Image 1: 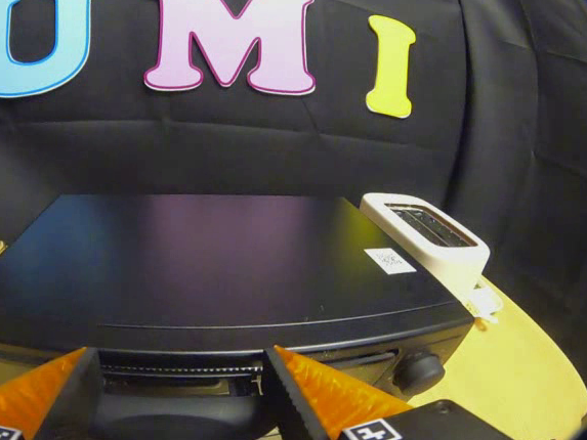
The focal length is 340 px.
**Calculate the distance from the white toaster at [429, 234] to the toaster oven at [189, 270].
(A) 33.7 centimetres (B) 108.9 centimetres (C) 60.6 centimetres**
(A) 33.7 centimetres

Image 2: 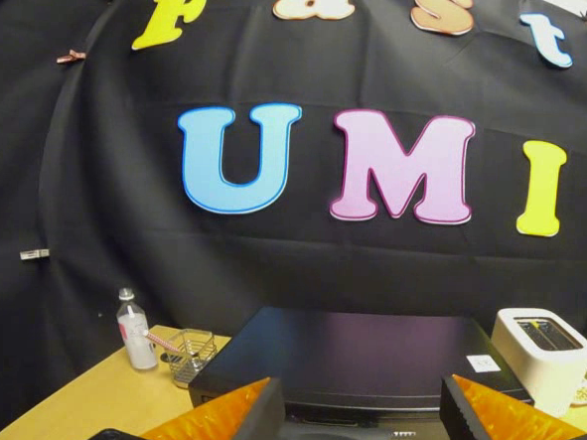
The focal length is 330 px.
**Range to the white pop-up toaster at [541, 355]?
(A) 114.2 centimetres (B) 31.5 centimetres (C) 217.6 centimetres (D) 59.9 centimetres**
(B) 31.5 centimetres

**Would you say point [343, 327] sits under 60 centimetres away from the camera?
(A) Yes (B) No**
(A) Yes

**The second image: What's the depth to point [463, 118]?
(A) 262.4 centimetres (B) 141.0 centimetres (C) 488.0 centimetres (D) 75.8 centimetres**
(D) 75.8 centimetres

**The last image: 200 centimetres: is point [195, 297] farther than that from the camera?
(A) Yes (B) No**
(B) No

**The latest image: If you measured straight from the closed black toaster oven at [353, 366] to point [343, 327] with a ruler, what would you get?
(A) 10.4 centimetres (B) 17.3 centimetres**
(A) 10.4 centimetres

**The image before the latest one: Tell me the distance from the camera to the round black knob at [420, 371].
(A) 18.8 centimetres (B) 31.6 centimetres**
(A) 18.8 centimetres

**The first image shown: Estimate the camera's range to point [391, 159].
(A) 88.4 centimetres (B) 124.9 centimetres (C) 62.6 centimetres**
(A) 88.4 centimetres

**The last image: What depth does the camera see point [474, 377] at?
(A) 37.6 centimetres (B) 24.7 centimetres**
(B) 24.7 centimetres

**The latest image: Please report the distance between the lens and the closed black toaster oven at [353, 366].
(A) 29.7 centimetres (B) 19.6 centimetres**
(A) 29.7 centimetres

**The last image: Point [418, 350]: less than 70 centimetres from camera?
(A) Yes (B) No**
(A) Yes

